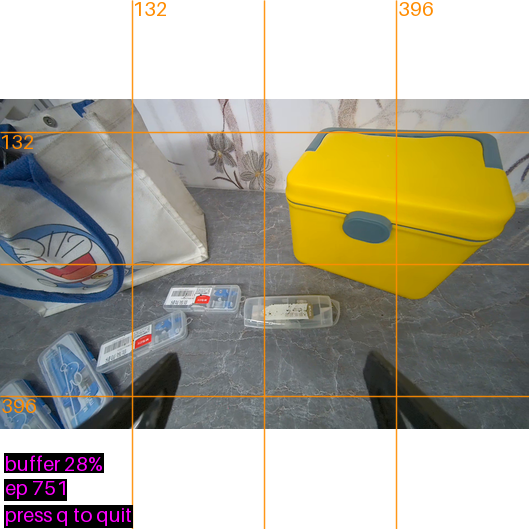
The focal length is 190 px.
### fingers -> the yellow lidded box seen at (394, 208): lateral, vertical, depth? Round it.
5 inches right, 2 inches up and 5 inches forward, gripper frame.

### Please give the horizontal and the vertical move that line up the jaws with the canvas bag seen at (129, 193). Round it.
7 inches left and 2 inches up to line up with the canvas bag seen at (129, 193).

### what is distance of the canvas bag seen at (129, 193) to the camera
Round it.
10 inches.

